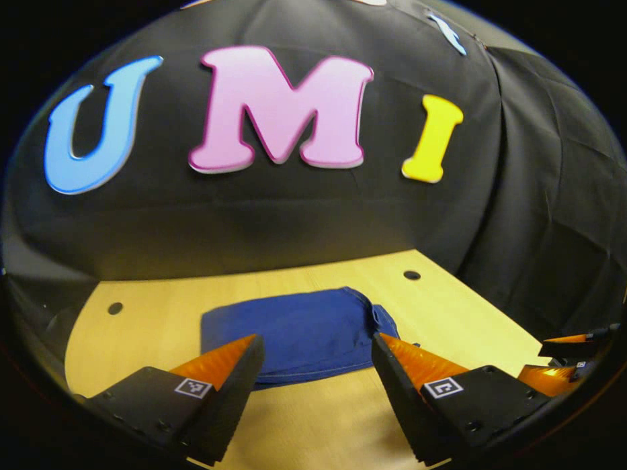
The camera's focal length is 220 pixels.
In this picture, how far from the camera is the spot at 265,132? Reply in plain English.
It's 33.1 centimeters away.

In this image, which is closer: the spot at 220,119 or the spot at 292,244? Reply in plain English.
The spot at 220,119 sits closer.

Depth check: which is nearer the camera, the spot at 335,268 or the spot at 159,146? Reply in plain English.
The spot at 159,146 is nearer.

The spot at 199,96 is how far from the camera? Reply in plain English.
24.9 centimeters or so.

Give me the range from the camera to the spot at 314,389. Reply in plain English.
It's 26.6 centimeters away.

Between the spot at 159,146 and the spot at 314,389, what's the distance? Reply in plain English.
Just about 53.5 centimeters.

